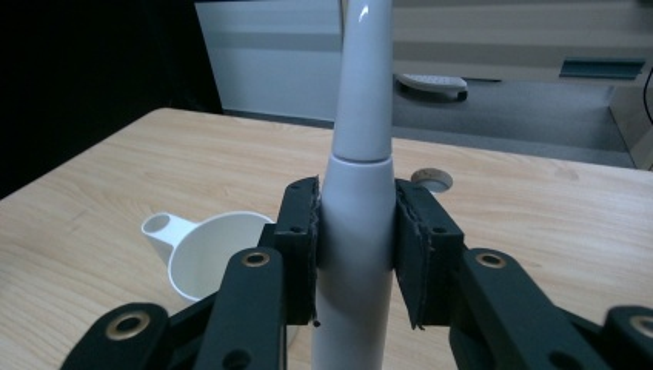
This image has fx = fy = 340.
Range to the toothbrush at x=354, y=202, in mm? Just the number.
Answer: 86
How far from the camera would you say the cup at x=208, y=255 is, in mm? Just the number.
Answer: 251
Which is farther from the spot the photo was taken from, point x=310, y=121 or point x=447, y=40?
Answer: point x=310, y=121
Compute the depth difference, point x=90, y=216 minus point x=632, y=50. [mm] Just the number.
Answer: -652
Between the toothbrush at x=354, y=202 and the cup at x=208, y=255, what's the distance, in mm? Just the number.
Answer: 197
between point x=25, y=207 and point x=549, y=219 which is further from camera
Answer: point x=25, y=207
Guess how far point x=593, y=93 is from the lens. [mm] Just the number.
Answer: 1751
